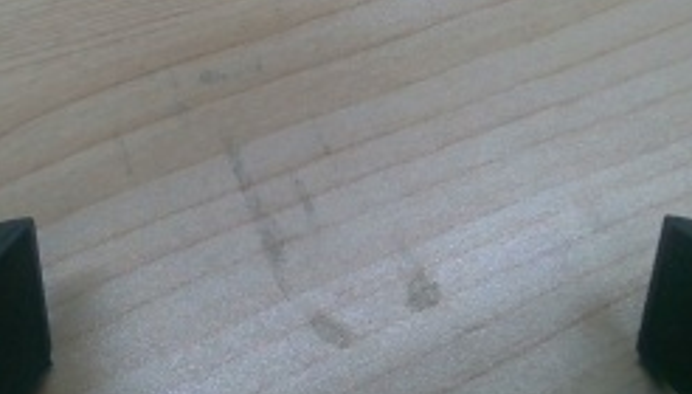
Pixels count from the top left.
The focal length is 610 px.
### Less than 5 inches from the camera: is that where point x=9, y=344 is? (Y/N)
Y

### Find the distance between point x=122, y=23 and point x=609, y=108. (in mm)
100 millimeters

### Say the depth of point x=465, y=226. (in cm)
11.3 centimeters

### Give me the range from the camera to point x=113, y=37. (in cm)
12.3 centimeters

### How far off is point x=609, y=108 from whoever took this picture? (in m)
0.126 meters

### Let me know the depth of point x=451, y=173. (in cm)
11.7 centimeters

